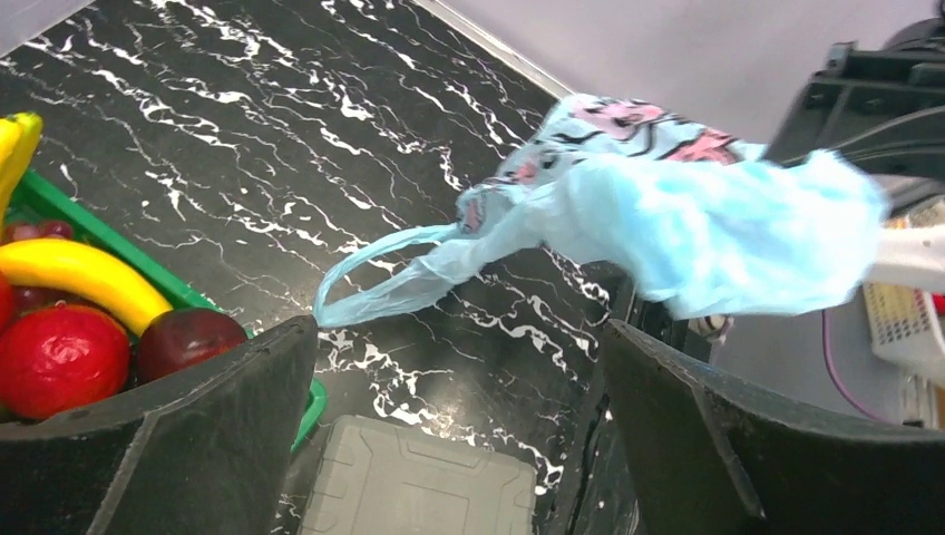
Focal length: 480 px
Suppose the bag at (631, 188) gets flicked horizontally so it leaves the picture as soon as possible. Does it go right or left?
right
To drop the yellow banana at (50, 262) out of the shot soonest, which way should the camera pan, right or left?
right
